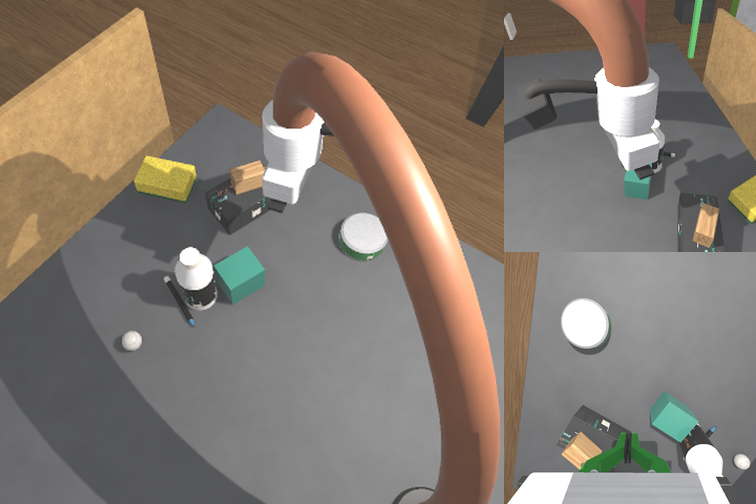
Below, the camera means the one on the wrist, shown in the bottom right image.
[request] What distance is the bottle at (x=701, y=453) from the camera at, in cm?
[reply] 25.7
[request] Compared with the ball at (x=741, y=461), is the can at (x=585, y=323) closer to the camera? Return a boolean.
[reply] true
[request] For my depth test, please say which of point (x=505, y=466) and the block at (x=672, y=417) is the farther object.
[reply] point (x=505, y=466)
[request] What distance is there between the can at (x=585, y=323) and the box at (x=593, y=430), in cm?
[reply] 19.6
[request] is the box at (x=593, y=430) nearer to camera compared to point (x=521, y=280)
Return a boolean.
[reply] true
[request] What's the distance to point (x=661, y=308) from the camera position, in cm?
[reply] 30.5
